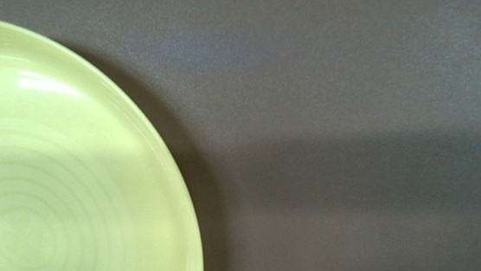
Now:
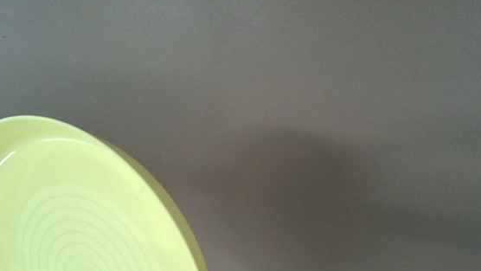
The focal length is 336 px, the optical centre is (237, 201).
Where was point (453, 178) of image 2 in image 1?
out of view
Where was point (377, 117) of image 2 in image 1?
[397, 108]
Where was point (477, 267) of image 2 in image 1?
out of view
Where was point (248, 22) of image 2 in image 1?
out of view
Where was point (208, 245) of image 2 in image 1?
out of view
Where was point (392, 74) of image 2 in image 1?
out of view
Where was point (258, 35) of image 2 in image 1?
out of view
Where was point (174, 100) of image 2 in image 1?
out of view
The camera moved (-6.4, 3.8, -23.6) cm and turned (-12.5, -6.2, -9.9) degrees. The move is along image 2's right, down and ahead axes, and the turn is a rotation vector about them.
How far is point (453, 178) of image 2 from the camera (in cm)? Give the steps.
Match in image 1: out of view, so can't triangulate
Depth ≈ 34.8 cm
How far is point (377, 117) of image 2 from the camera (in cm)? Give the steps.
Match in image 1: (397, 108)
Lens distortion: small
Without the rotation = (397, 108) rotated by (12.5, 6.2, 9.9) degrees = (483, 52)
Parallax in x = 483 - 377 = 106 px
Pixels from centre = 483 - 237 = 246 px
Depth = (focal length * move right - pixels from centre * move ahead) / parallax = (336 * (-6.4) - 246 * (-23.6)) / 106 = (-2150.4 - (-5805.6)) / 106 = 3655.2 / 106 = 34.5 cm
